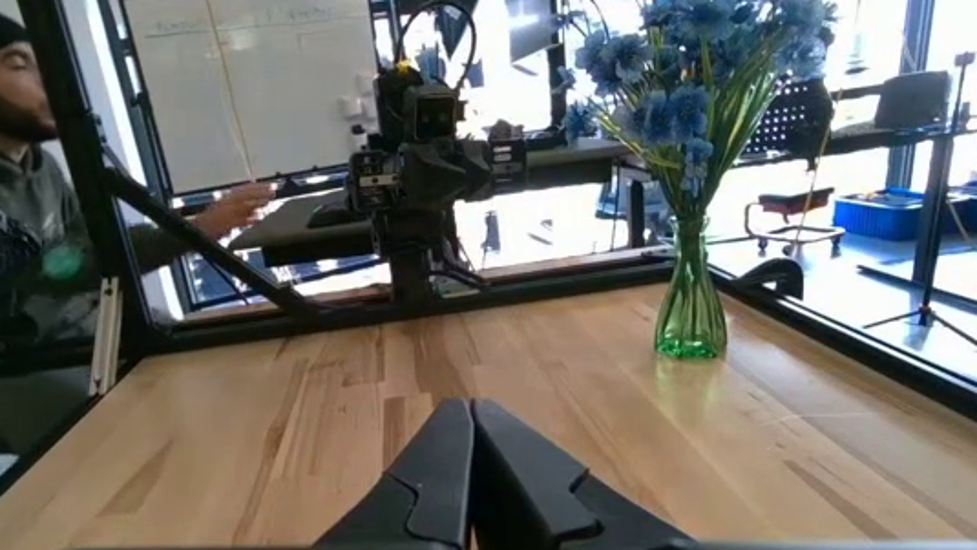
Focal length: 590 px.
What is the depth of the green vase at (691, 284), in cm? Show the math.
Actual size ~ 12.7 cm
Endpoints: (691, 220), (691, 357)
Apparent size = 357 - 220 = 137 px
Distance = focal length * actual size / apparent size = 590 * 12.7 / 137 = 54.7 cm
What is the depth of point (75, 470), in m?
0.50
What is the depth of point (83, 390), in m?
0.68
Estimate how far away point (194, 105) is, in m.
2.91
